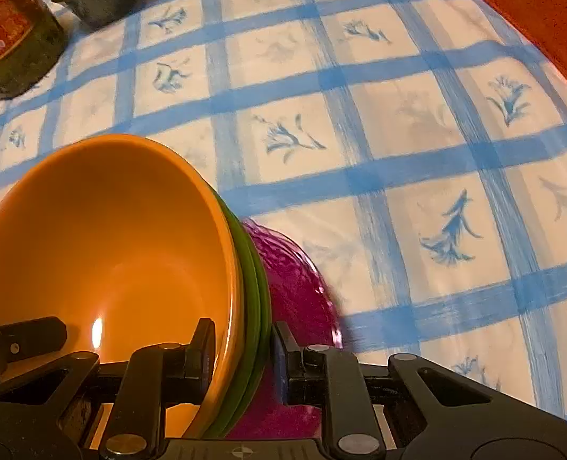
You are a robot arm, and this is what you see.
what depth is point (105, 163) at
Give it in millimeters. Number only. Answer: 152
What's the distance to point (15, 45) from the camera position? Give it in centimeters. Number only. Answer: 40.6
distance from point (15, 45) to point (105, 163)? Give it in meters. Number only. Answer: 0.443
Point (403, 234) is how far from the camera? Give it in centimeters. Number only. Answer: 29.8
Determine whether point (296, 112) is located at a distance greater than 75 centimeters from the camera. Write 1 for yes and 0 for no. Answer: 0
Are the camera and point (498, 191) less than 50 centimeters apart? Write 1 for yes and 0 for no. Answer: 1
